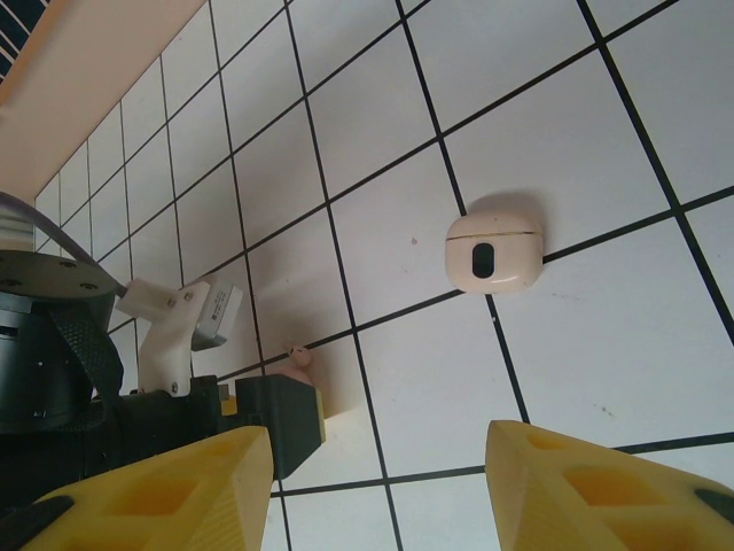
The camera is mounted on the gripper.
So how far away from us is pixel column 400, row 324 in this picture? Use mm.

295 millimeters

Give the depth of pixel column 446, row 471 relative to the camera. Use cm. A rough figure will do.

27 centimeters

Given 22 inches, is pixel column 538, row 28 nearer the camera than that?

yes

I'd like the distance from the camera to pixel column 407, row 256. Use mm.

298 millimeters

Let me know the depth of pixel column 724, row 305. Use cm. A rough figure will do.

20 centimeters

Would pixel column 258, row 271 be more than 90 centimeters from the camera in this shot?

no

